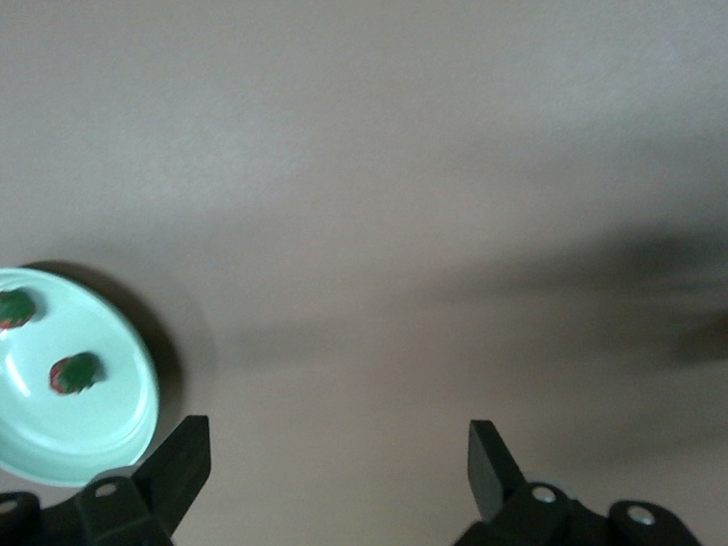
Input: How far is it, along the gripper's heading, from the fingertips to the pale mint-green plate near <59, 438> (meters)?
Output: 0.22 m
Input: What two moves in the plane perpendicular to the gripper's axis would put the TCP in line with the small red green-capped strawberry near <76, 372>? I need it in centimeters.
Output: left: 23 cm and down: 3 cm
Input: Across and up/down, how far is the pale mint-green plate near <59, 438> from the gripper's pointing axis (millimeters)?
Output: left: 270 mm and down: 104 mm
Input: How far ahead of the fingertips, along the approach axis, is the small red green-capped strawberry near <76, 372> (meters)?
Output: 0.19 m
